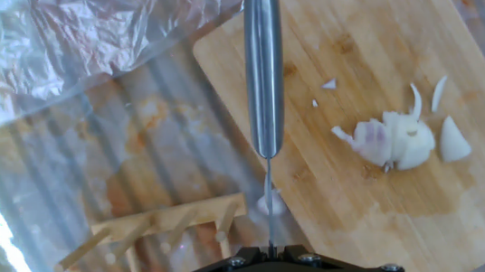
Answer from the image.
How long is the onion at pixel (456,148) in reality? I'd say 1.3in.
